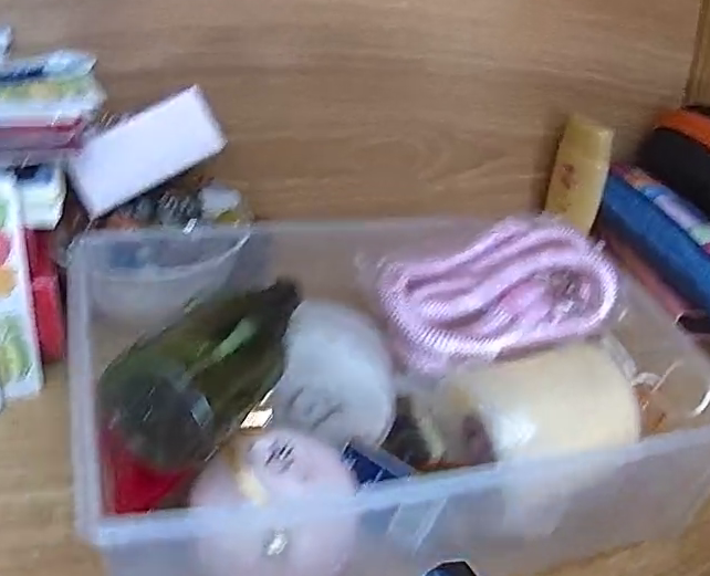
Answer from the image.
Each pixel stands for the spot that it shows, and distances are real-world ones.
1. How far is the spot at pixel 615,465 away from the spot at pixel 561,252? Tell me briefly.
Straight line: 12.7 cm.
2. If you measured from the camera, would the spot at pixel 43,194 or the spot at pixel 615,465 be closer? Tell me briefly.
The spot at pixel 615,465 is closer to the camera.
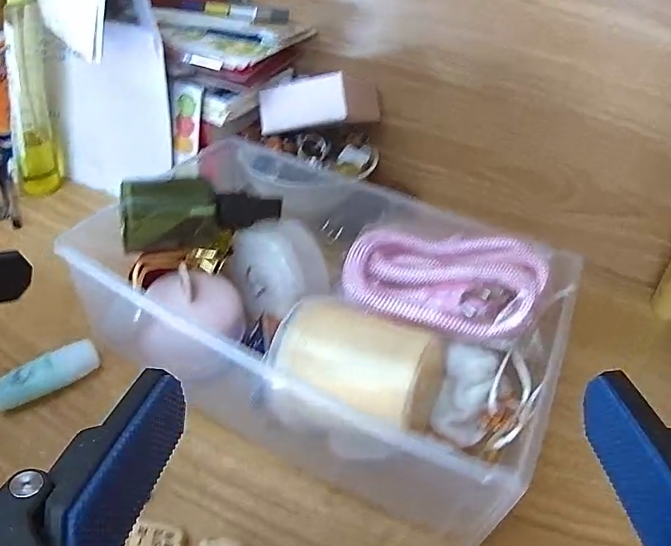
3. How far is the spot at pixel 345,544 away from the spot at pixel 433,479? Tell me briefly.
Straight line: 6.6 cm.
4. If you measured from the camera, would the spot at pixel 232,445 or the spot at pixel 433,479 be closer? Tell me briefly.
The spot at pixel 433,479 is closer to the camera.
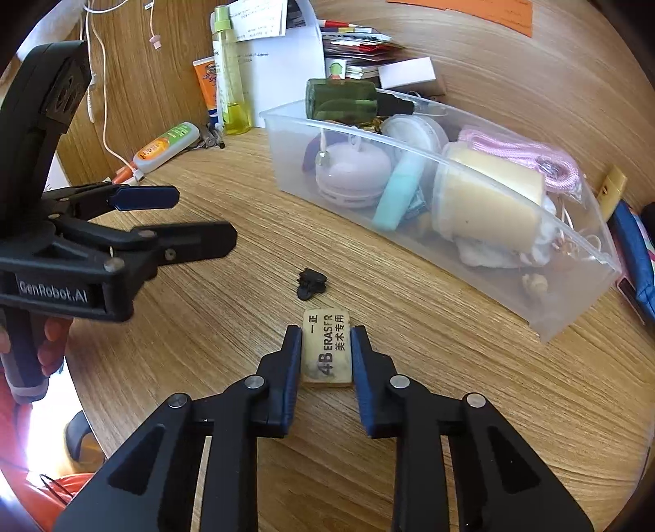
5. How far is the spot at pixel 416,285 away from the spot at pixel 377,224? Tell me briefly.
Straight line: 5.0 cm.
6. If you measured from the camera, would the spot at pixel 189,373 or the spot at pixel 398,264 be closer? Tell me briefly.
The spot at pixel 189,373 is closer to the camera.
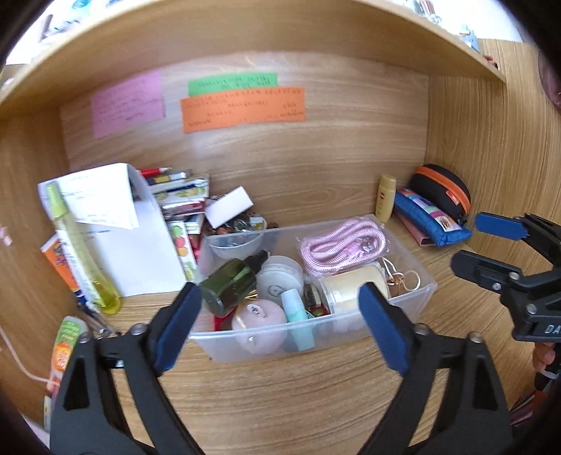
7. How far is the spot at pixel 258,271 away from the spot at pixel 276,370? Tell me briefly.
Straight line: 11.6 cm.
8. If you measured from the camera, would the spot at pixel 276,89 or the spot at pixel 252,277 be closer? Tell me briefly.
The spot at pixel 252,277 is closer to the camera.
